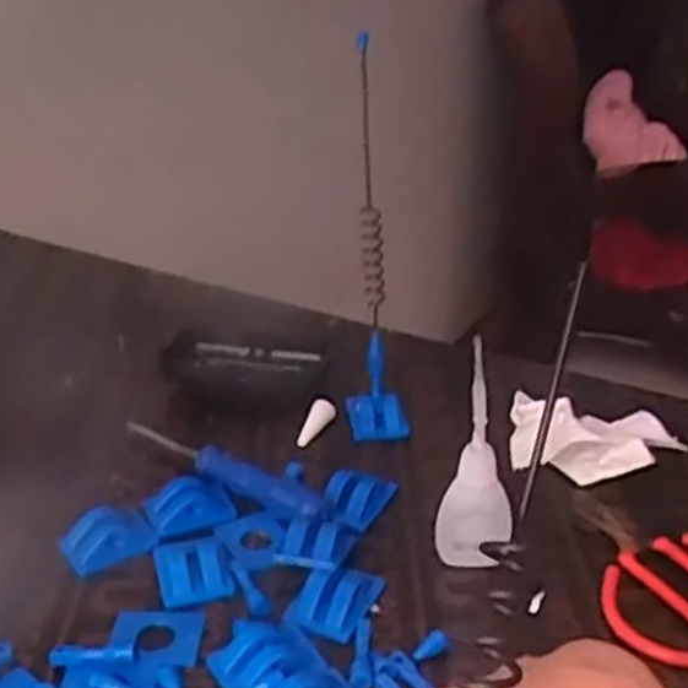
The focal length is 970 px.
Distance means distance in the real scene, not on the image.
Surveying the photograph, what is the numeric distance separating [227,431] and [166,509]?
0.103 m

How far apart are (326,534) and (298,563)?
0.027 meters

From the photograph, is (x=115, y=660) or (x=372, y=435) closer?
(x=115, y=660)

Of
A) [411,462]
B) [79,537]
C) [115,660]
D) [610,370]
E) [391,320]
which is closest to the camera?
[115,660]

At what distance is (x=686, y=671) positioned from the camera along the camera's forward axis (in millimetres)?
408

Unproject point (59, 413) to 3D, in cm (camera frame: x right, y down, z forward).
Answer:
(-18.3, 4.5, 62.2)

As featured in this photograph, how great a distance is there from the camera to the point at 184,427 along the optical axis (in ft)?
1.973

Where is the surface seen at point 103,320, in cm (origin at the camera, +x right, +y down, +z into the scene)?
(-18.6, -1.8, 75.0)

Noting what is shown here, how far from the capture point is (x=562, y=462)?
53.9 centimetres

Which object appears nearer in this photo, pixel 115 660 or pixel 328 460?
pixel 115 660

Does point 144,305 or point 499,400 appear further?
point 144,305

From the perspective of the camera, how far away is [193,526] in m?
0.508

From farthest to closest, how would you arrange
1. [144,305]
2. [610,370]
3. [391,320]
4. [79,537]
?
[391,320] > [610,370] > [144,305] > [79,537]

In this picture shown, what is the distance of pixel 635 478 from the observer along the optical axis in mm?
522

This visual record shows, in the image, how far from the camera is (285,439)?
583 mm

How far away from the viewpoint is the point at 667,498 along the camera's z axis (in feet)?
1.709

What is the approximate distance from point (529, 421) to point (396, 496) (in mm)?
95

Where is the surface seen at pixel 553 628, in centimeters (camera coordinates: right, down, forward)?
(9.5, 12.9, 43.4)

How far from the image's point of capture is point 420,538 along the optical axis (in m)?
0.497

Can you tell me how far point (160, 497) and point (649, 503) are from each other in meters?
0.263

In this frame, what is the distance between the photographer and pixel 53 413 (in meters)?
0.623

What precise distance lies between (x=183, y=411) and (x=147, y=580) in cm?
17.3

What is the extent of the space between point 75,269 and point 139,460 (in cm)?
31.0
